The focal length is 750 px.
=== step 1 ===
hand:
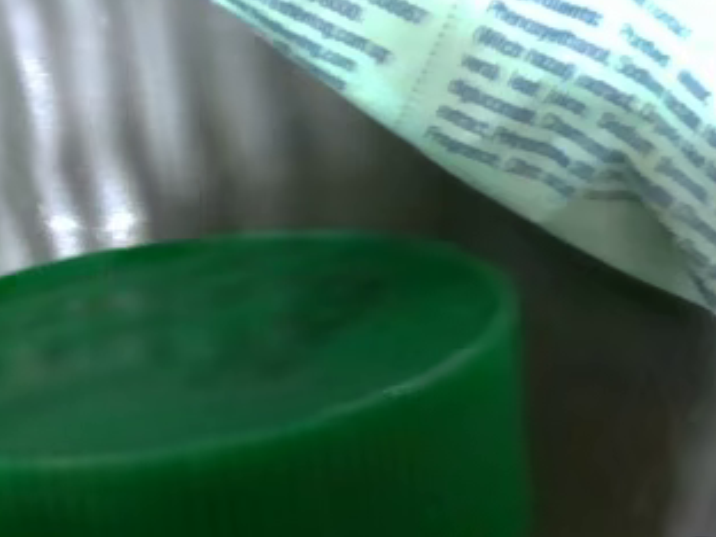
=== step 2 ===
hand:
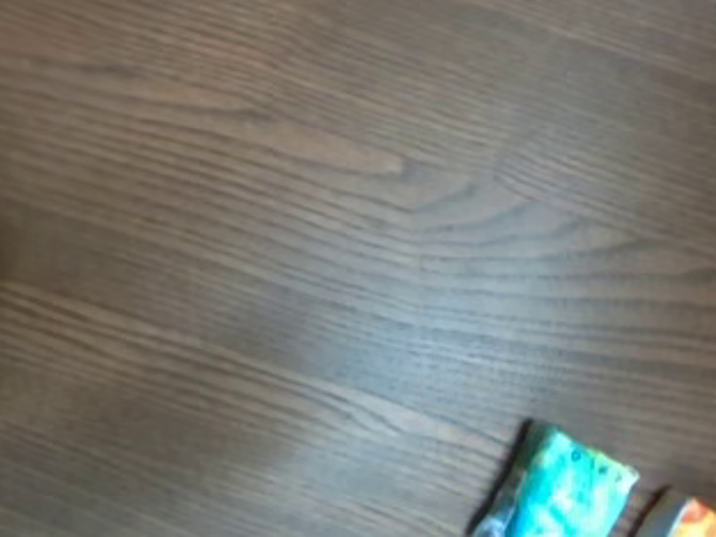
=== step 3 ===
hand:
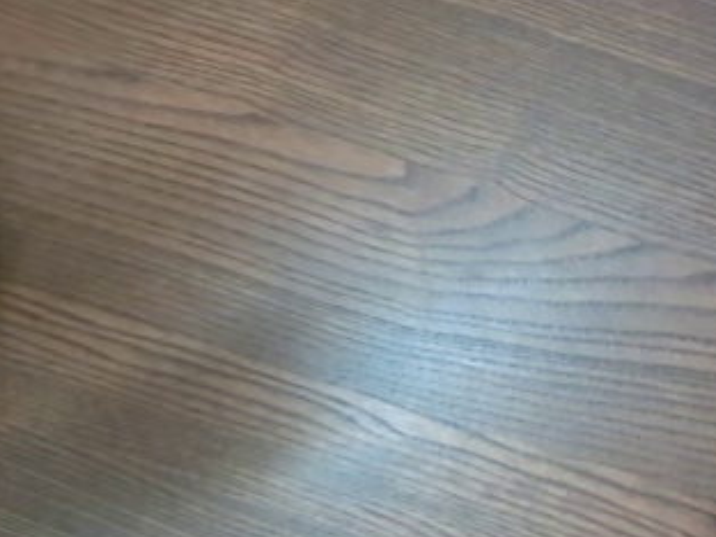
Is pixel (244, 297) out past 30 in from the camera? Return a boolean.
false
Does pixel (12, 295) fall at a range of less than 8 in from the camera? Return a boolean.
false
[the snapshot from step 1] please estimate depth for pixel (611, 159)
3.1 in
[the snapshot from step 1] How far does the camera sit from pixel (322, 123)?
4.0 in
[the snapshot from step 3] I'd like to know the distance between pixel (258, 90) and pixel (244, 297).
4.2 in
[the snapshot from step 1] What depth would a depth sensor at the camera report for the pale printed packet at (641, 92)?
3.0 in
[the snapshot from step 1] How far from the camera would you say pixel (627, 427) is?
4.1 in
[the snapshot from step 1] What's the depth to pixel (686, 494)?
4.1 in
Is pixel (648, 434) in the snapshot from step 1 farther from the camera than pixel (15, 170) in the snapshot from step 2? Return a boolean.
false
